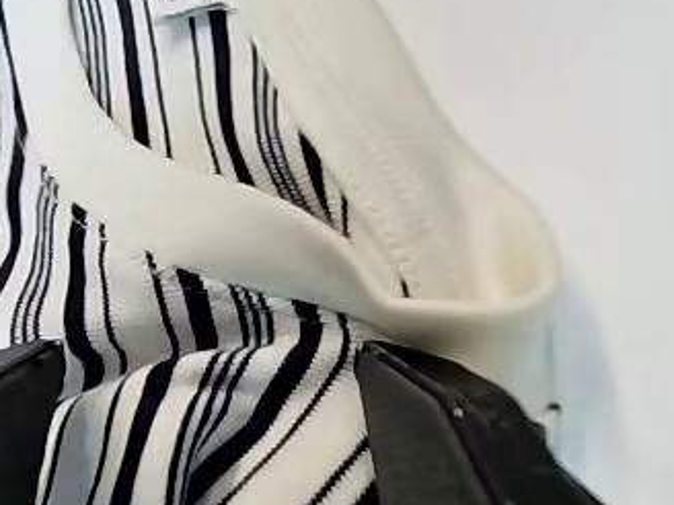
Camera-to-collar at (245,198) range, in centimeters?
10.6 cm
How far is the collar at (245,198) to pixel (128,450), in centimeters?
4.6 cm
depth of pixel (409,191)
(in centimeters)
10.8 cm
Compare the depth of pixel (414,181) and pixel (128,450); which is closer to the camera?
pixel (128,450)
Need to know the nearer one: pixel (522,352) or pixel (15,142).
pixel (522,352)
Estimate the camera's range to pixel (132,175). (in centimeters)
11.2 cm
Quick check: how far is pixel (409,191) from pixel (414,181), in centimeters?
0.2 cm
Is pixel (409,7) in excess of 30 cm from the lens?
no
